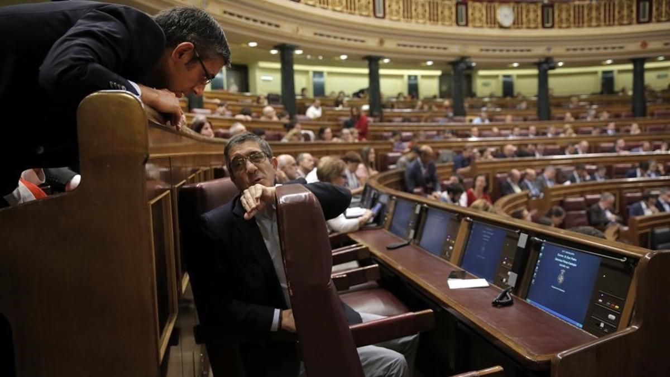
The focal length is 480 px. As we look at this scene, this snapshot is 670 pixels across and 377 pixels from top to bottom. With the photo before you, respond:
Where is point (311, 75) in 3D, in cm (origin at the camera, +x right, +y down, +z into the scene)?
(-64, -306, 1304)

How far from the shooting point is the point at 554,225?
13.1 feet

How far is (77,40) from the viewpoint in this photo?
649 millimetres

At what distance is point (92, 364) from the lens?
63 cm

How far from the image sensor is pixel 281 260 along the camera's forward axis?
1.22m

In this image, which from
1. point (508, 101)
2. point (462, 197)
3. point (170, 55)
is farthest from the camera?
point (508, 101)

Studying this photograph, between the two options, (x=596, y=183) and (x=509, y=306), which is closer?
(x=509, y=306)

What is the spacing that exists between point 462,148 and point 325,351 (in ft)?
23.6

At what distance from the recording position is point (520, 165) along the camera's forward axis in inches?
266

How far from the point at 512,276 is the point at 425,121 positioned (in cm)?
885

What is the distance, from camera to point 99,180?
2.02 ft

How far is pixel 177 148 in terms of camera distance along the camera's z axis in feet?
3.79

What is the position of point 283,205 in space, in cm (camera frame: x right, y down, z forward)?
(-7, 2, 69)

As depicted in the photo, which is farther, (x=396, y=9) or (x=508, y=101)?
(x=508, y=101)

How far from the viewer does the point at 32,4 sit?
0.71m

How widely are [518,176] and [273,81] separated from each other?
788 centimetres

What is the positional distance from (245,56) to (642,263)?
1093cm

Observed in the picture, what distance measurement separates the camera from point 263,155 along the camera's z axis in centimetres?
138

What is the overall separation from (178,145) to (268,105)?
7.34 metres

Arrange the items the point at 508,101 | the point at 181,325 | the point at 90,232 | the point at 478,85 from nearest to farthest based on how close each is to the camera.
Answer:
the point at 90,232, the point at 181,325, the point at 508,101, the point at 478,85

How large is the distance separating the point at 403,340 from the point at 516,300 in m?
0.39

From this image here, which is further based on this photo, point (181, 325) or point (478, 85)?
point (478, 85)

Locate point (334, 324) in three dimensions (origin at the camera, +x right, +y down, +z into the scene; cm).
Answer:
(0, 21, 73)
